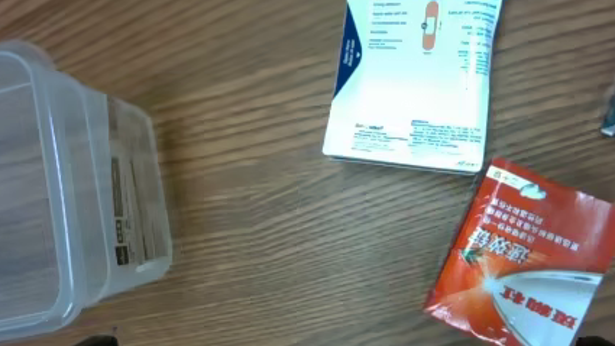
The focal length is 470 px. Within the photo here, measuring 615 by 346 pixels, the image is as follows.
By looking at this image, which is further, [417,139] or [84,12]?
[84,12]

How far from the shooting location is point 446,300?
0.231 meters

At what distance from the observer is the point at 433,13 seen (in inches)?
9.16

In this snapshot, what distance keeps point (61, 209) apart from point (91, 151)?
0.037 m

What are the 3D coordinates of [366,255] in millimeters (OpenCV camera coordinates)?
(35, 49, 274)

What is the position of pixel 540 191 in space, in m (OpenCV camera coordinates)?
(0.114, 0.009, 0.222)

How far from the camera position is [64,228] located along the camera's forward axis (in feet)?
0.682

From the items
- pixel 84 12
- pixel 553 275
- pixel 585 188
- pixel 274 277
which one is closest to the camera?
pixel 553 275

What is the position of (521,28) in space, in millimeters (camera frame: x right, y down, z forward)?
(120, -81, 257)

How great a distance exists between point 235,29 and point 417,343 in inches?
8.75

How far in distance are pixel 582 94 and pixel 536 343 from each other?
0.134 meters

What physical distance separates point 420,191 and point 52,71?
194 mm

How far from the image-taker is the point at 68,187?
21.4 cm

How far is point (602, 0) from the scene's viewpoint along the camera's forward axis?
246 millimetres

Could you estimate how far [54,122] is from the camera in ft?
0.704

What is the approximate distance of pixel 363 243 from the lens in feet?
0.901

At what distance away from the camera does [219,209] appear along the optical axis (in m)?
0.301

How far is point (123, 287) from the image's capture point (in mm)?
242

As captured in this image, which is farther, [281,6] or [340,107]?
[281,6]

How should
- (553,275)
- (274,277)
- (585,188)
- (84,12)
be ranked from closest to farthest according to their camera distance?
(553,275), (585,188), (274,277), (84,12)

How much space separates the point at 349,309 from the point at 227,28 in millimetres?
191

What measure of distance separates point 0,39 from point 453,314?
1.189 feet

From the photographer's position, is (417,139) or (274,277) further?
(274,277)
